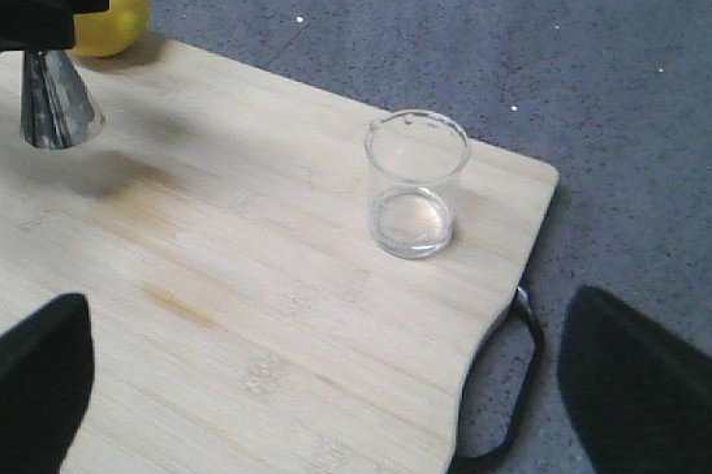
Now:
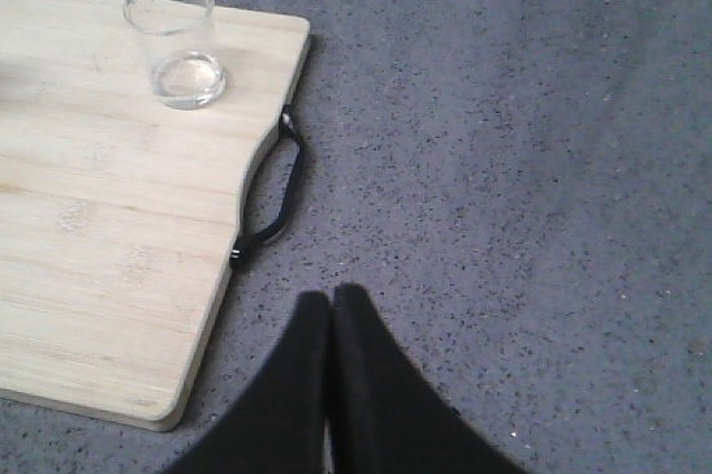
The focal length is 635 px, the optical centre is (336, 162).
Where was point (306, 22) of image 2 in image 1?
[555, 172]
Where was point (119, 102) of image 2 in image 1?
[328, 231]
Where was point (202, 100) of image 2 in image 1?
[423, 251]
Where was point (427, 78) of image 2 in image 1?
[705, 274]
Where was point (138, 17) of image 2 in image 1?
[378, 150]
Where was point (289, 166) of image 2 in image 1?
[518, 360]
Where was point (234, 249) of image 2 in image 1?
out of view
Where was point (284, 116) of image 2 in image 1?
[520, 292]
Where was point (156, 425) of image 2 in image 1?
out of view
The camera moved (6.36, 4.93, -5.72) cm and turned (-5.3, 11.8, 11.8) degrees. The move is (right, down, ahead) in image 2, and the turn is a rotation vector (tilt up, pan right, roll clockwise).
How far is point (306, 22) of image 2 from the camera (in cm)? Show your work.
Same point in image 1: (555, 172)
Lens distortion: small
With the camera's turn undone = (555, 172) rotated by (5.3, -11.8, -11.8) degrees = (410, 84)
Disparity in x = 410 - 306 = 104 px
Pixels from centre = 410 - 336 = 74 px
Depth = (focal length · move right - pixels from centre · move ahead) / disparity = (635 · 6.36 - 74 · (-5.72)) / 104 = (4038.6 - (-423.28)) / 104 = 4461.88 / 104 = 42.9 cm
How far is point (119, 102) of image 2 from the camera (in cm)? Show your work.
Same point in image 1: (328, 231)
Lens distortion: small
With the camera's turn undone = (328, 231) rotated by (5.3, -11.8, -11.8) degrees = (205, 187)
Disparity in x = 205 - 119 = 86 px
Pixels from centre = 205 - 336 = -131 px
Depth = (focal length · move right - pixels from centre · move ahead) / disparity = (635 · 6.36 - (-131) · (-5.72)) / 86 = (4038.6 - 749.32) / 86 = 3289.28 / 86 = 38.2 cm
